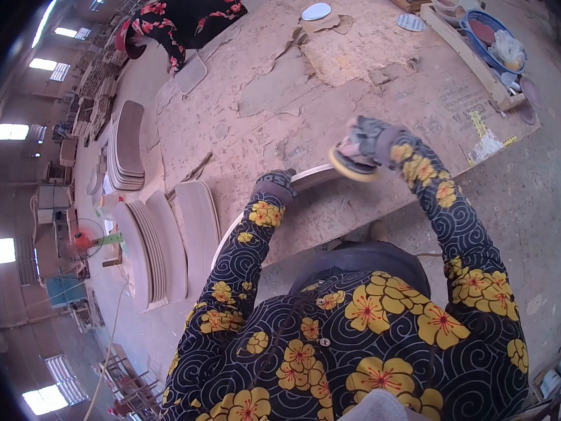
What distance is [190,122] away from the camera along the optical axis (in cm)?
88.4

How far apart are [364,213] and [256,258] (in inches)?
13.44

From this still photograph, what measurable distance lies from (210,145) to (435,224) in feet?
2.670

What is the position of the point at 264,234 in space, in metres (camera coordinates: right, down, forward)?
(-0.032, 0.048, 0.436)

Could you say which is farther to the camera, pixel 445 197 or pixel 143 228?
pixel 143 228

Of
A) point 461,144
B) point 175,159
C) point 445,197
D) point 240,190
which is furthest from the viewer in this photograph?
point 175,159

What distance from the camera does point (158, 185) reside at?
3.276 ft

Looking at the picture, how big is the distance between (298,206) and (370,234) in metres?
0.811

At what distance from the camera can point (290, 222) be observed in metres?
0.684

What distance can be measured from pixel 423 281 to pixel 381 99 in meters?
0.531

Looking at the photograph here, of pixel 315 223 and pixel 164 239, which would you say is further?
pixel 164 239

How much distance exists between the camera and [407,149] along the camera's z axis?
0.289m

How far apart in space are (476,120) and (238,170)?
0.837 m

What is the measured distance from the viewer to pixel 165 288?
90.5cm

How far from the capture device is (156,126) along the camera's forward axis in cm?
100.7

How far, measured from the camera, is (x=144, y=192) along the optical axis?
1.051 meters

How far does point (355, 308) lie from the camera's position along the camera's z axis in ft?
0.783

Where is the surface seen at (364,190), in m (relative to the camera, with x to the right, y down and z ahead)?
(0.237, -0.059, 0.582)

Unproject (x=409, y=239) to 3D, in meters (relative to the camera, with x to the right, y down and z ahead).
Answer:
(0.829, 0.178, 1.202)

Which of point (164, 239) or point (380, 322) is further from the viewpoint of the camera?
point (164, 239)

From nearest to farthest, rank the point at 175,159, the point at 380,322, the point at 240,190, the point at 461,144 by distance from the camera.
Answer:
the point at 380,322
the point at 461,144
the point at 240,190
the point at 175,159

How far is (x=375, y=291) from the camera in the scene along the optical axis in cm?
23.8

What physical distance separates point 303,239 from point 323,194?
0.153m
